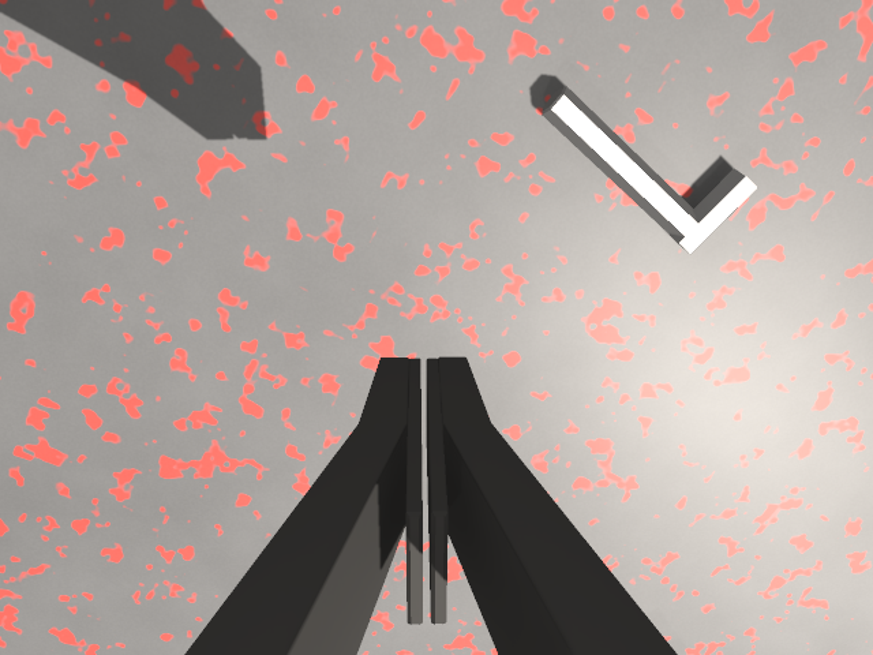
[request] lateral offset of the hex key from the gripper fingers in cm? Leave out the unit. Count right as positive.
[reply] 5.7
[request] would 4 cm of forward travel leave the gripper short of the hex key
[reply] yep
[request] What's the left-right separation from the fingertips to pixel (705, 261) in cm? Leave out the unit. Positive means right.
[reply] 8.0
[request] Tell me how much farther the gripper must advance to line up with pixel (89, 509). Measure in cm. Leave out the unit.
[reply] 7.6
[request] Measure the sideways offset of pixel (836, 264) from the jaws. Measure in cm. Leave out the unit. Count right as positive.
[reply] 11.9
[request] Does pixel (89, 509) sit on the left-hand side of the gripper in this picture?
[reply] yep
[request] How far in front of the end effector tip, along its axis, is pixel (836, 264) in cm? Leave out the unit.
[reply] 7.9
